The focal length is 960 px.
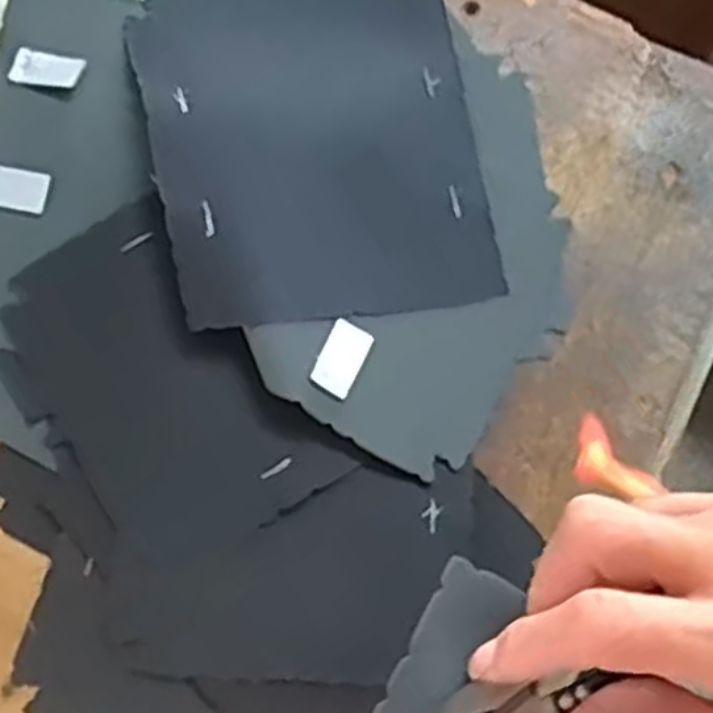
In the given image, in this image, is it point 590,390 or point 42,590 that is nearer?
point 42,590

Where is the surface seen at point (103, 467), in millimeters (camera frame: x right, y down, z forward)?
(-121, 53, 454)

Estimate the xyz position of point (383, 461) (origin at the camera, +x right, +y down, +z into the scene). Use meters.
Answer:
(0.013, 0.050, 0.458)

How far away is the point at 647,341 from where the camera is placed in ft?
1.651

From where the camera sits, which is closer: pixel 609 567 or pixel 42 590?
pixel 609 567

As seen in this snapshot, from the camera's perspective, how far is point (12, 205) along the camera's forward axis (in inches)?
18.98

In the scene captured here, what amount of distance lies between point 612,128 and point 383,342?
18.1 centimetres

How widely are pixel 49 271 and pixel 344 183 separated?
0.505ft

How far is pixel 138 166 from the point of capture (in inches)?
19.23

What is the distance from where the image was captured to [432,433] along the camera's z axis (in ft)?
1.537

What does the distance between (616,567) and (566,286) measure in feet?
0.949

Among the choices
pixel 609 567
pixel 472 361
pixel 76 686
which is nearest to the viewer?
pixel 609 567

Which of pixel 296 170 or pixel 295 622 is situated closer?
pixel 295 622

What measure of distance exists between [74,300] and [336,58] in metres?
0.189

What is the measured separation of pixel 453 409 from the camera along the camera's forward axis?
475 millimetres

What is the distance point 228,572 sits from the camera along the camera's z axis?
44.9 cm

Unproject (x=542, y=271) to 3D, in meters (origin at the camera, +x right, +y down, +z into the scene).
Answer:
(0.095, -0.043, 0.506)

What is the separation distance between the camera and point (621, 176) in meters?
0.533

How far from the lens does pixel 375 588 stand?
1.468 feet

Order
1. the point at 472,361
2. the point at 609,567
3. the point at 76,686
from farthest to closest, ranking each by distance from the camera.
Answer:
the point at 472,361 > the point at 76,686 > the point at 609,567

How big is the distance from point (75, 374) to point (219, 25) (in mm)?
203

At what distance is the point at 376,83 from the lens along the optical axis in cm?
52.3
